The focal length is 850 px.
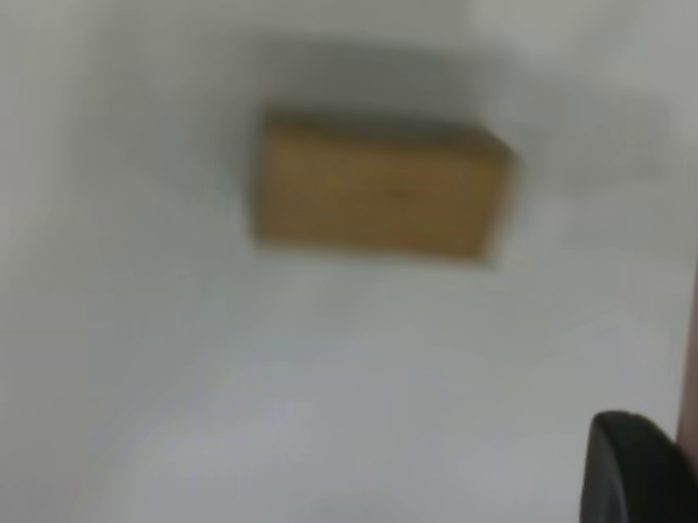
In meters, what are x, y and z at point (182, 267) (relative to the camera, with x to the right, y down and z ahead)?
(-0.048, 0.002, 0.245)

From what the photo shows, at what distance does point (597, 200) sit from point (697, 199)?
3.0 cm

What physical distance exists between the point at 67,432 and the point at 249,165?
4.04 inches

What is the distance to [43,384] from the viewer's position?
256 millimetres

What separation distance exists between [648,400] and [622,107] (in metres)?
0.10

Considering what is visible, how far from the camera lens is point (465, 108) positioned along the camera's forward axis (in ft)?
0.76

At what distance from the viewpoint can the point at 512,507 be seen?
287 millimetres

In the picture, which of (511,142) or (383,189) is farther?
(511,142)

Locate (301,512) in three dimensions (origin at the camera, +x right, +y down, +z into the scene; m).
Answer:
(-0.016, 0.084, 0.283)

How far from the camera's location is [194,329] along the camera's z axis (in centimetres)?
25.3

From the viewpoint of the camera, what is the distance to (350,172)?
0.20 m

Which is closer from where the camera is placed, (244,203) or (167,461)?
(244,203)

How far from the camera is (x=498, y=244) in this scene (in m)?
0.25

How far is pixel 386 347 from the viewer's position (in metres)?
0.26

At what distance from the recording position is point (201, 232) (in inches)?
9.50

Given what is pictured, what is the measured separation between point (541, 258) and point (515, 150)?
0.116ft

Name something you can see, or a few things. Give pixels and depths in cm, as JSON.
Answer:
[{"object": "flat block", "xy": [380, 186], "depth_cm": 20.4}]

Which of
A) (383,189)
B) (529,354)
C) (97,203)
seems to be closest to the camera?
(383,189)
